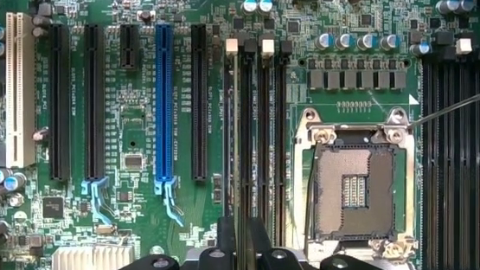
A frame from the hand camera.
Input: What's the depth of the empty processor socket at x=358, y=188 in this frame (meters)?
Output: 0.209 m
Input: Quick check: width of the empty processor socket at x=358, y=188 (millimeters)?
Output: 49 mm
